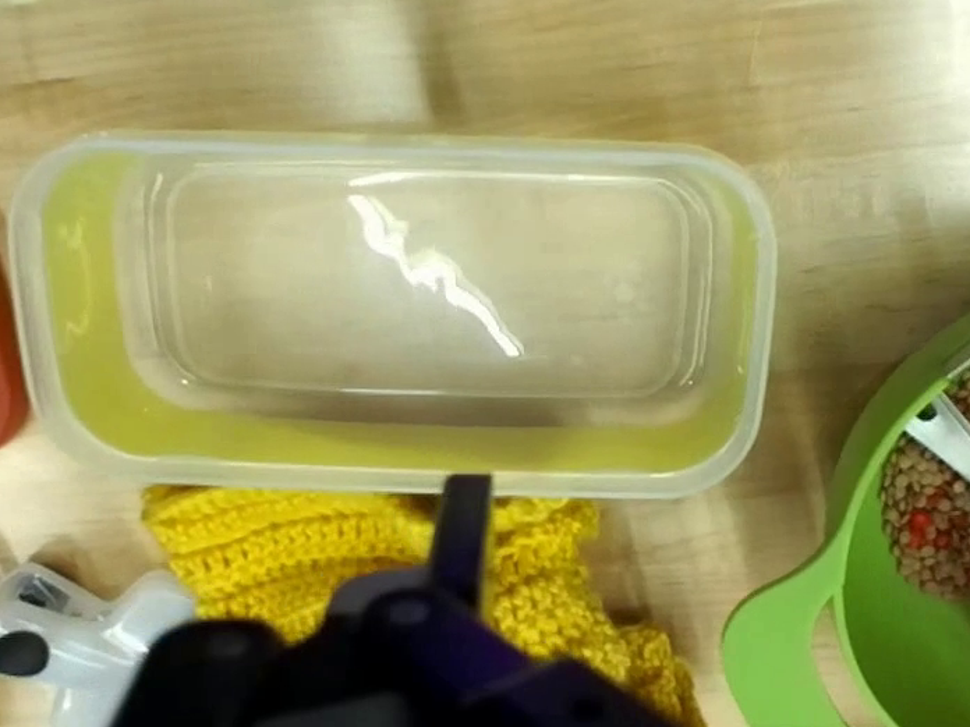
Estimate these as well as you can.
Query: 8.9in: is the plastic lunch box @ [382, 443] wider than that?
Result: no
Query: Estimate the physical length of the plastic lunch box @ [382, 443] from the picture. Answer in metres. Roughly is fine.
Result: approx. 0.24m
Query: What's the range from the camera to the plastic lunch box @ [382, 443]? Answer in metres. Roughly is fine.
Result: approx. 0.38m
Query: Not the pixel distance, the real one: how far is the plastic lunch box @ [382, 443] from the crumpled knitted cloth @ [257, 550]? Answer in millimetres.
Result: approx. 69mm
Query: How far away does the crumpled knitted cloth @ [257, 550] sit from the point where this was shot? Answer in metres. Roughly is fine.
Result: approx. 0.40m
